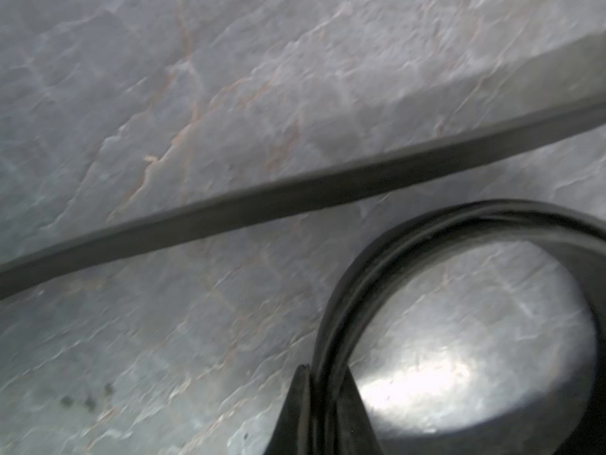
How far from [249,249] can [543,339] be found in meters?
0.131

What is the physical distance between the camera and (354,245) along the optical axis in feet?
0.357

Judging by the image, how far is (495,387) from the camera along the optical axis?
103mm

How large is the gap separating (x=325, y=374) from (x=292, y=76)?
0.110m

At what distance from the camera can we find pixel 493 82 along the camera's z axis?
0.329 ft

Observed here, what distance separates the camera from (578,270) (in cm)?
9.5

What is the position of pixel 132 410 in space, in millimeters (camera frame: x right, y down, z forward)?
(-78, 79, 122)

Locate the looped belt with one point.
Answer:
(512,217)

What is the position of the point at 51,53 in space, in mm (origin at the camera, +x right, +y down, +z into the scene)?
(-111, -72, 122)

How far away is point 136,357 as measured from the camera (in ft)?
0.398

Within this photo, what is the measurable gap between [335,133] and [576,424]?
0.156 meters

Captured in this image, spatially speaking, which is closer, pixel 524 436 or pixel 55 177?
pixel 524 436

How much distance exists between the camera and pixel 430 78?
0.103 m

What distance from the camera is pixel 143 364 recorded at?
0.121m

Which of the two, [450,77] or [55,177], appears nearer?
[450,77]

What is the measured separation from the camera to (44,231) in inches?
4.91

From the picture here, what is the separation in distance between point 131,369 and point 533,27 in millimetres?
222
